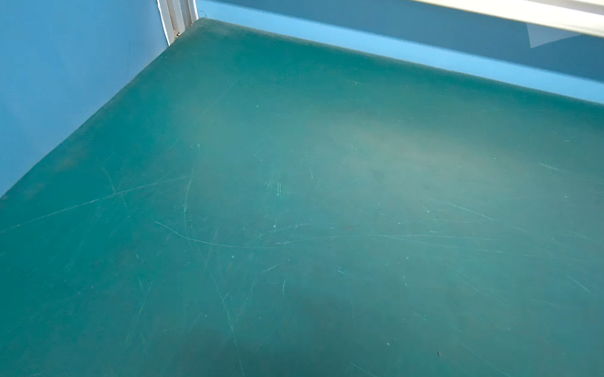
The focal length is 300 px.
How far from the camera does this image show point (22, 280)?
0.164 meters

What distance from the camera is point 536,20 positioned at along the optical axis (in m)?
0.288

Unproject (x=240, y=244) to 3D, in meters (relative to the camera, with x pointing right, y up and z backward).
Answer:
(-0.038, -0.034, -0.185)

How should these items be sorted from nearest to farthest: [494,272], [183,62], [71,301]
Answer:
[71,301], [494,272], [183,62]

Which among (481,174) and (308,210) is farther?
(481,174)

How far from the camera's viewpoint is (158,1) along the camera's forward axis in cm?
38.5

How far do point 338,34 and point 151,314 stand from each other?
1.100 ft

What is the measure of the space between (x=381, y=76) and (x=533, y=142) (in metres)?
0.152

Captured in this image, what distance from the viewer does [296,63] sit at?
0.331 metres

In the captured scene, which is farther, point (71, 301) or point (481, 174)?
point (481, 174)

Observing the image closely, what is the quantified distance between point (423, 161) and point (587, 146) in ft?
0.536

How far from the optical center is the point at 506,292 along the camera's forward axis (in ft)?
0.575

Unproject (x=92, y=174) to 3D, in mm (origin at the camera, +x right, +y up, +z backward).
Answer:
(-145, 8, -216)

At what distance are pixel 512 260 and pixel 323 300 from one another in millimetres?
129

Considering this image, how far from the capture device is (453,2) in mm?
299

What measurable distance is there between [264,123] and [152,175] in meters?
0.096

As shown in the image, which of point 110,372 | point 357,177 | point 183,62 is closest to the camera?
point 110,372

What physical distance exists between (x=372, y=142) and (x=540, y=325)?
163 mm

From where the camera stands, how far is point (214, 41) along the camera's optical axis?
1.145 feet

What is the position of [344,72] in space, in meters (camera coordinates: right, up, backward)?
(0.044, 0.108, -0.325)

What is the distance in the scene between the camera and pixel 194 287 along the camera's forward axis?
0.166 m

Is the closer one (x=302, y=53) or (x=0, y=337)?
(x=0, y=337)

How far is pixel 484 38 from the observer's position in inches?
12.91
